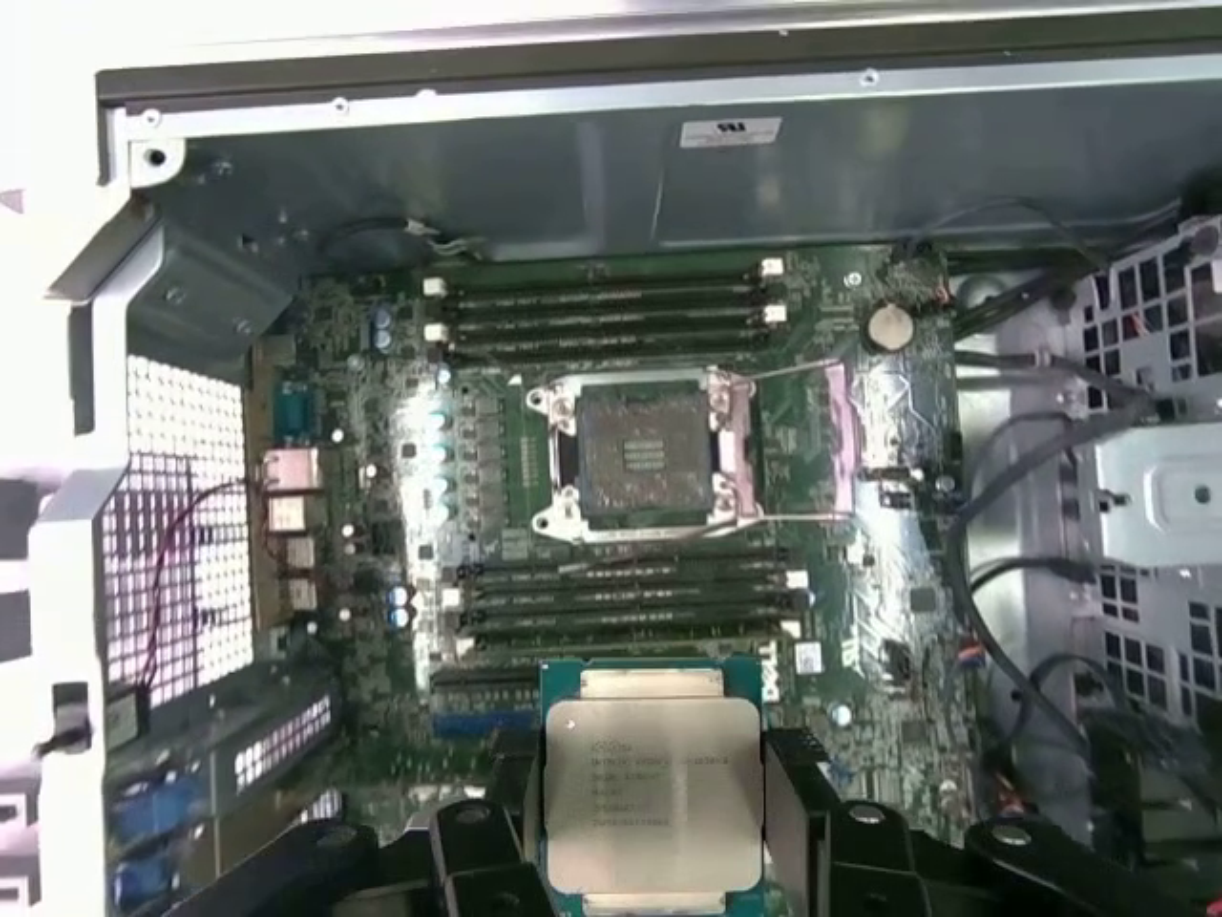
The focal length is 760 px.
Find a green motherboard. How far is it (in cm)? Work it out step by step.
Location: (663, 453)
Endpoints: (318, 567), (940, 540)
Size in the image = sqrt((940 - 318)^2 + (567 - 540)^2) = 623 px
Actual size ≈ 28.1 cm
Depth = focal length * actual size / size in the image = 760 * 28.1 / 623 = 34.3 cm
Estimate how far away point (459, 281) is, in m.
0.34
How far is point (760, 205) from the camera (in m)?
0.30
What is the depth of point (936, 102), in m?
0.20
